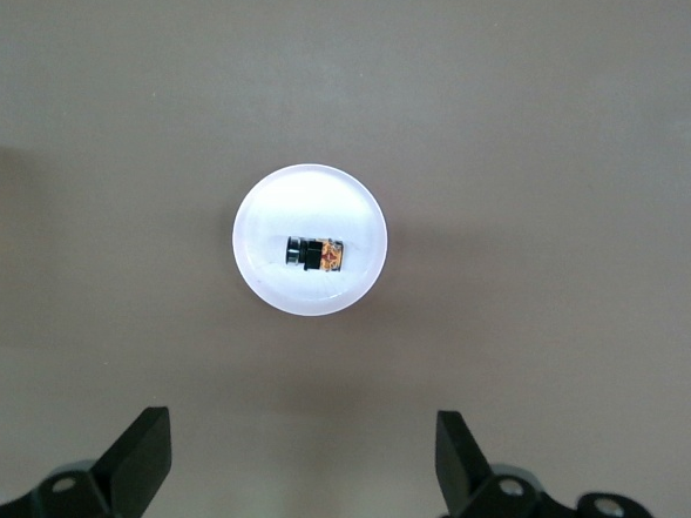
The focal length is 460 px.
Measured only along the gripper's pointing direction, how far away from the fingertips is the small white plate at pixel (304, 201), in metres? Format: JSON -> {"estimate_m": 0.398}
